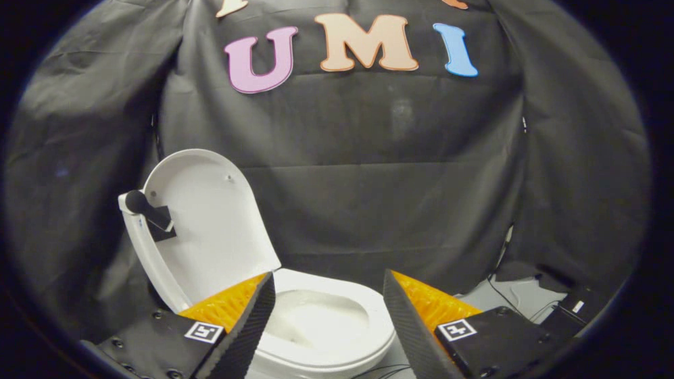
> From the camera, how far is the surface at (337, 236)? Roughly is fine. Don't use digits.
eight hundred two millimetres
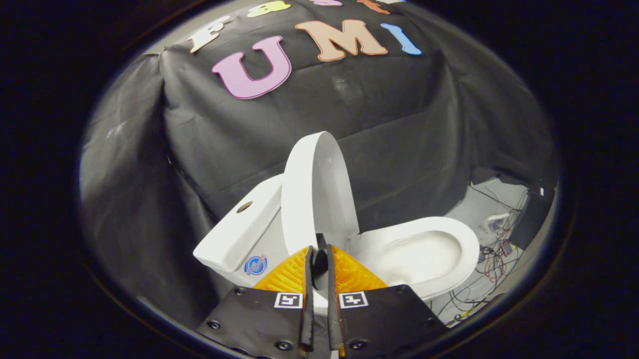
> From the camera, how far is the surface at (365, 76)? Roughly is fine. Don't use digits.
five hundred millimetres
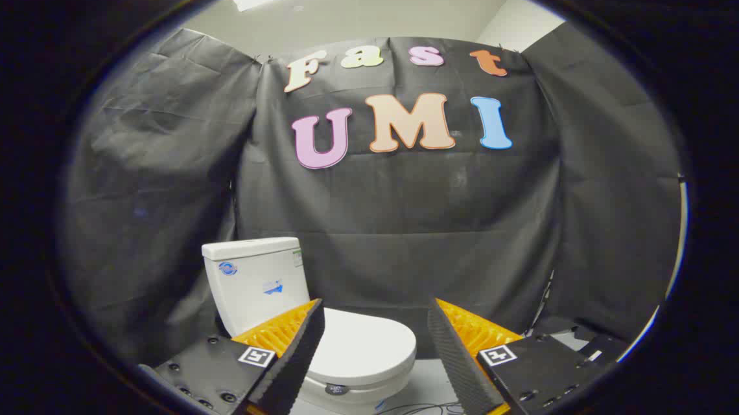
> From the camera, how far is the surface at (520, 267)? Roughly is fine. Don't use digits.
seven hundred twenty-four millimetres
